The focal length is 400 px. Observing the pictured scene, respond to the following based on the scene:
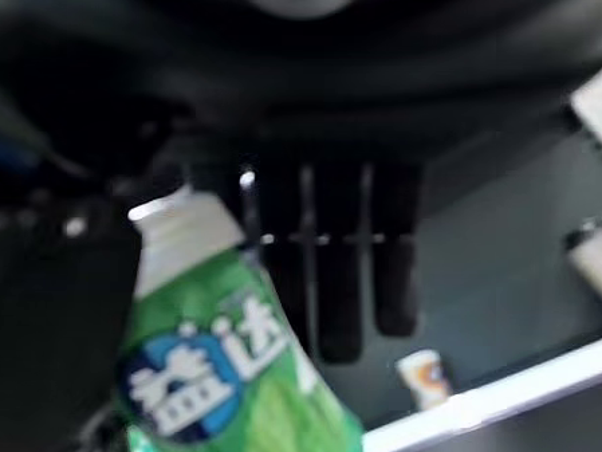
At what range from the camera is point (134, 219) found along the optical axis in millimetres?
77

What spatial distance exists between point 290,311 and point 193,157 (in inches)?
1.95

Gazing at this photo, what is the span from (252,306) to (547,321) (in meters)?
0.644

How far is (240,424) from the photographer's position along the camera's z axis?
0.078m

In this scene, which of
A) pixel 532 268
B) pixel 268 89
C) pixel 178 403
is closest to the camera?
pixel 268 89

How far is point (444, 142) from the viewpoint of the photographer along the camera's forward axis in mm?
72

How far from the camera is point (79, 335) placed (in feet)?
0.229

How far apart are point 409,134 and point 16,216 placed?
0.062 meters

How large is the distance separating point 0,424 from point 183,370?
28 millimetres

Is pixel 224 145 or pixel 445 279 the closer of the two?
pixel 224 145

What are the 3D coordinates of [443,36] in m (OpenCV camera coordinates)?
(0.017, -0.022, 0.048)

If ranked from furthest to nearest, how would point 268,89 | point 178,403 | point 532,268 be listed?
point 532,268, point 178,403, point 268,89

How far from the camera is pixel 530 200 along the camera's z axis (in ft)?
2.097

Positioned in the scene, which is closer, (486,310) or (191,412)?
(191,412)

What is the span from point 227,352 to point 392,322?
55 millimetres

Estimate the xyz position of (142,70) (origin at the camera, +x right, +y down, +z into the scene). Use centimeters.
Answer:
(-2.0, -1.9, 5.4)

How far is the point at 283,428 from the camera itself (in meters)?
0.081

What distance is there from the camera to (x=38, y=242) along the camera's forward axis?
0.210 feet

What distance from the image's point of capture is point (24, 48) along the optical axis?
0.172ft

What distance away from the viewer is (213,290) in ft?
0.255

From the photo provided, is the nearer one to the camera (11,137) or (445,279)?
(11,137)

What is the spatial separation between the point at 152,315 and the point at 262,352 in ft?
0.072

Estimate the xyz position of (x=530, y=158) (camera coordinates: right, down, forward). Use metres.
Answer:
(0.379, -0.110, 0.656)
